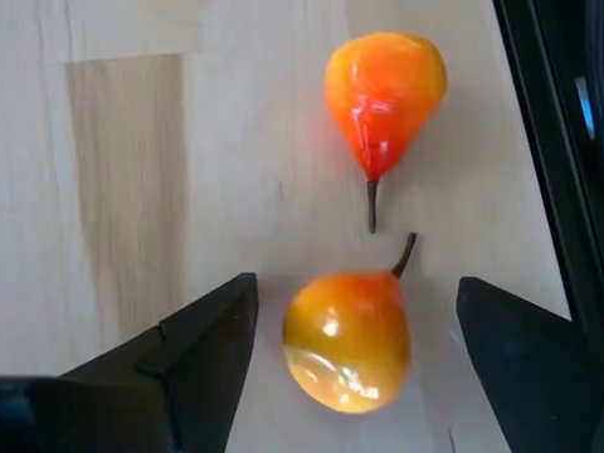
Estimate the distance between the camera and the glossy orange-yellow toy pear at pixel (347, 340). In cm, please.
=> 9.4
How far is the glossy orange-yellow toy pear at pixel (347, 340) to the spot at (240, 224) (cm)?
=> 4.3
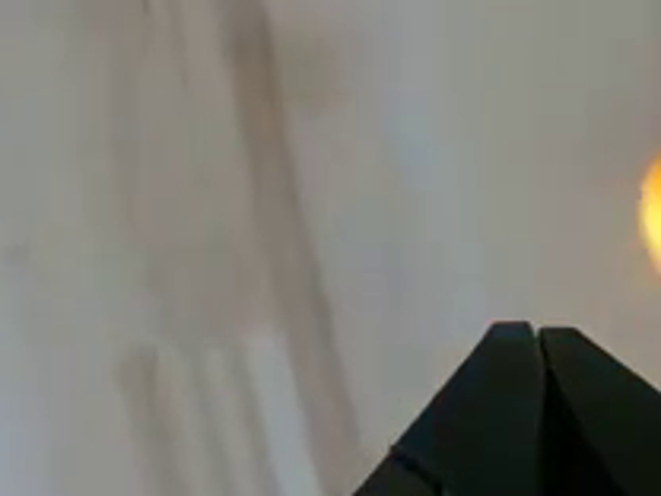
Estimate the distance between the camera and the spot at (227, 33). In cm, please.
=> 21.6
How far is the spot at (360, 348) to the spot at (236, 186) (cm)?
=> 4.2
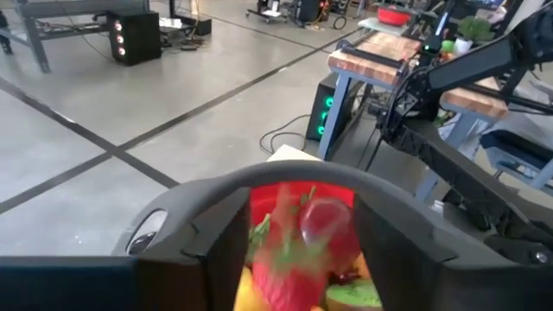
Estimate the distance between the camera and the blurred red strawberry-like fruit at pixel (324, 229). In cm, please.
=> 16.1
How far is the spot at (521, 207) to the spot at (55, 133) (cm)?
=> 232.6
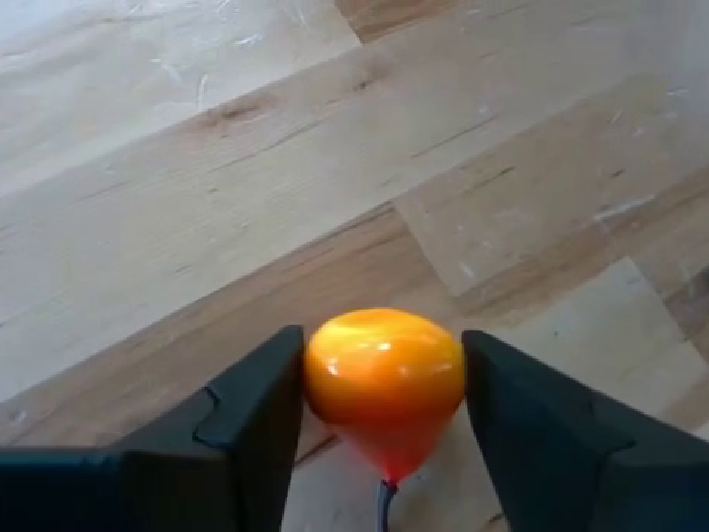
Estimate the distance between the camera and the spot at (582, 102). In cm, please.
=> 14.0
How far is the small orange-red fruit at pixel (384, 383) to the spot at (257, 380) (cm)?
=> 2.3
